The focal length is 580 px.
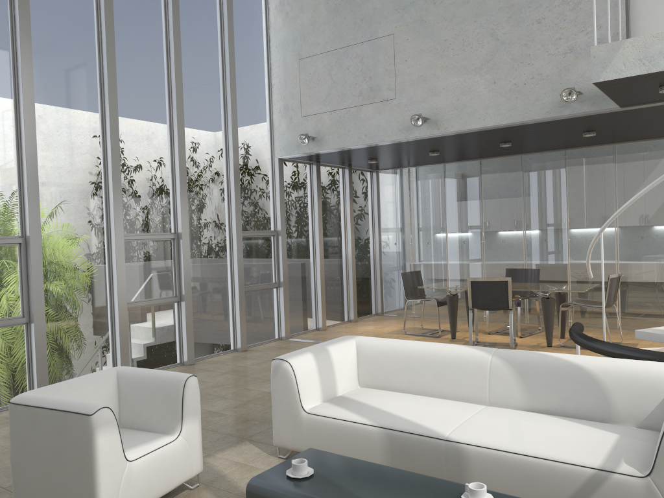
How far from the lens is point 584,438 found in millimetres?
3068

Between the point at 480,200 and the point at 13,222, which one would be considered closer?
the point at 13,222

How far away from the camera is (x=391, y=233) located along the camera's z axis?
10.5 m

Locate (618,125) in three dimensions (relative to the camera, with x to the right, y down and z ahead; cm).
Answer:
(339, -146, 680)

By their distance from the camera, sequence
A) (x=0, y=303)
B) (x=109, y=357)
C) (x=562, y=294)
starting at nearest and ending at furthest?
(x=0, y=303) < (x=109, y=357) < (x=562, y=294)

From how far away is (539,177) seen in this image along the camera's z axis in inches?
352

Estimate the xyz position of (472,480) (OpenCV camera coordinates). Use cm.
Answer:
(76, 125, 310)

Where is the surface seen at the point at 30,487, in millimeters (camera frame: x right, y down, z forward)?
(-1600, 1266, 3055)

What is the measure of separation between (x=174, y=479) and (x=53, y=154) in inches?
153

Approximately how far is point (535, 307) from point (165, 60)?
649 centimetres

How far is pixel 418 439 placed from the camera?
330cm

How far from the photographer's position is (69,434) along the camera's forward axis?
291cm

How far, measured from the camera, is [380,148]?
7955 mm

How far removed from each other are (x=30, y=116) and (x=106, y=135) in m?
0.86

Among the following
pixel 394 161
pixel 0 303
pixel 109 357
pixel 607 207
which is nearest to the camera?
pixel 0 303

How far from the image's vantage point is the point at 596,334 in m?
8.06

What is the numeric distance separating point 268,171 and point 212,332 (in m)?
2.49

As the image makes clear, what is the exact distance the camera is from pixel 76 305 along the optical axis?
6.00m

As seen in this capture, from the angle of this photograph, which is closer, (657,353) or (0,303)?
(657,353)

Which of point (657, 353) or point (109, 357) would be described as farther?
point (109, 357)

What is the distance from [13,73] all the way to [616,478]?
5906 millimetres

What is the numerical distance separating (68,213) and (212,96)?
102 inches

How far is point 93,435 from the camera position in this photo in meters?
2.85
